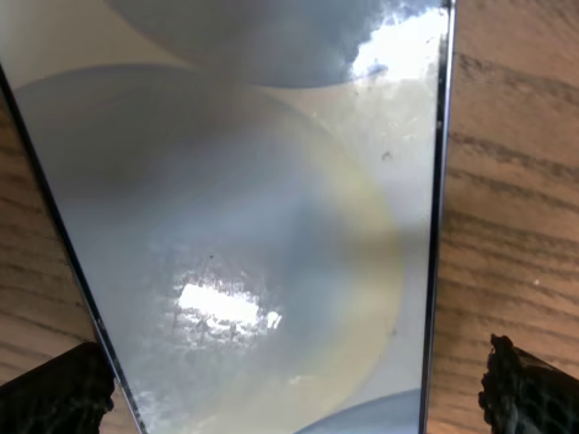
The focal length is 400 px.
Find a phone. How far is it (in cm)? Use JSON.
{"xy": [232, 122], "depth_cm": 8.0}
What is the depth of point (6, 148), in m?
0.077
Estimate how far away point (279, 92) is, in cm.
7.8
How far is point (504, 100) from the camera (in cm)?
8.4
